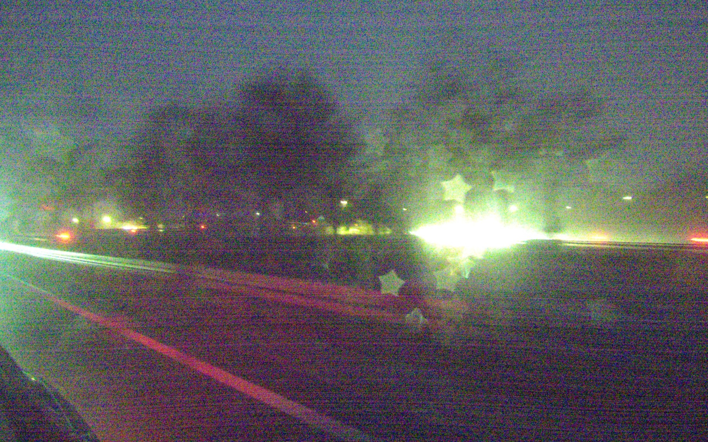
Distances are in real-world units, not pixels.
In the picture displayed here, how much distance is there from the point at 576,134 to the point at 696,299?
2550cm

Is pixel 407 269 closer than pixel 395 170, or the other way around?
pixel 407 269

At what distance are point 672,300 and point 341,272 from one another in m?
8.12

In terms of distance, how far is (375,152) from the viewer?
30.2 meters

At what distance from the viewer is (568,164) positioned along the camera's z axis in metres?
30.9

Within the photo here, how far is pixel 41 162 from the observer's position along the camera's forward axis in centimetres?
3150

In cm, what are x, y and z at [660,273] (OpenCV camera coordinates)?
(991, 165, 1170)

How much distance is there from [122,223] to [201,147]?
6153 cm

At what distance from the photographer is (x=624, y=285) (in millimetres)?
8966

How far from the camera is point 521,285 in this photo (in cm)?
922

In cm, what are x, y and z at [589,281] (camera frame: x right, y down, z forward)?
(621, 155, 947)

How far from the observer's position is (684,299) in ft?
23.7

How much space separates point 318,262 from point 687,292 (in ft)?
37.5

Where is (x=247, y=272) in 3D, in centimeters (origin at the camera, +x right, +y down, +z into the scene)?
(-328, 168, 1198)

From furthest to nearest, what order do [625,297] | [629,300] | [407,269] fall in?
[407,269] > [625,297] > [629,300]

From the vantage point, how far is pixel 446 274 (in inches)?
446

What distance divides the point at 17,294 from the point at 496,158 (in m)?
25.3

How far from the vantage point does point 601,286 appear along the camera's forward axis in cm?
888

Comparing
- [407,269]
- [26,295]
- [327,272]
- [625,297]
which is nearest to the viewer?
[625,297]

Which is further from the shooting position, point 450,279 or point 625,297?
point 450,279

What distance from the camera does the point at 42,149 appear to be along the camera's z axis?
109 ft

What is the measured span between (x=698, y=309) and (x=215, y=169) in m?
13.3

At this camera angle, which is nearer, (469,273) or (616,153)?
(469,273)
